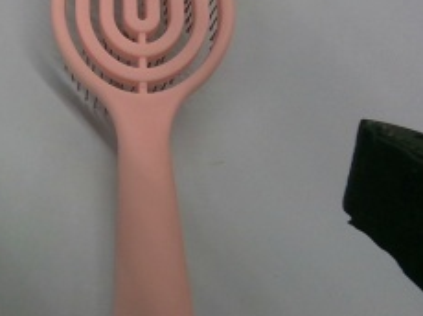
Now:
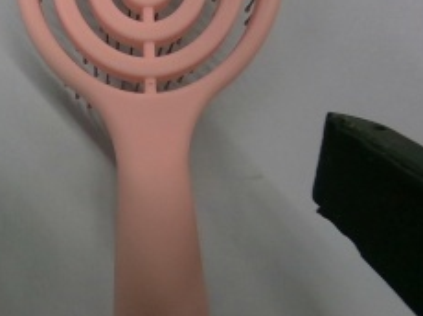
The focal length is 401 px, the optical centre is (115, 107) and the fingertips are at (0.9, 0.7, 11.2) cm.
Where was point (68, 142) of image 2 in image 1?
[78, 134]
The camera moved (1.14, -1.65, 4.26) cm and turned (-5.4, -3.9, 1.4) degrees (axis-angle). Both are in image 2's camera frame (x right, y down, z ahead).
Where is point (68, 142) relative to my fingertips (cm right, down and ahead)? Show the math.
In image 1: (78, 134)
Lens distortion: small
Without the rotation = (78, 134) rotated by (5.4, 3.9, -1.4) degrees = (106, 97)
Parallax in y = 97 - 142 = -45 px
Pixels from centre = 97 - 107 = -10 px
Depth = (focal length × move down - pixels from centre × move ahead) / parallax = (401 × (-1.65) - (-10) × 4.26) / (-45) = (-661.65 - (-42.6)) / (-45) = -619.05 / (-45) = 13.8 cm
Right of the camera = (x - centre x) × depth / focal length = (68 - 115) × 13.8 / 401 = -1.6 cm
Down from the camera = (y - centre y) × depth / focal length = (142 - 107) × 13.8 / 401 = 1.2 cm
From the fingertips = (right, down, depth) - fingertips = (-1.6, 1.2, 13.8) - (0.9, 0.7, 11.2) = (-2.5, 0.5, 2.6) cm
Between the fingers? no
